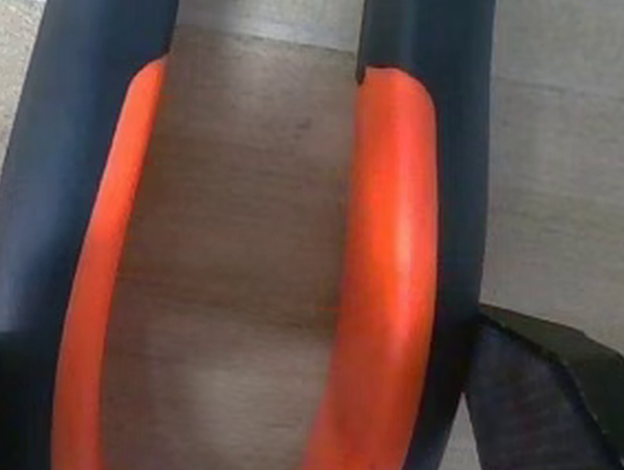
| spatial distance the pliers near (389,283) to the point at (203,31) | 0.037 metres |
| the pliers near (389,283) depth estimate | 0.093 metres |
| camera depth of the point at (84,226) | 0.084 metres |
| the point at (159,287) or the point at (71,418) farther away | the point at (159,287) |
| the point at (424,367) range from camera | 0.096 metres |
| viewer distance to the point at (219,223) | 0.107 metres |
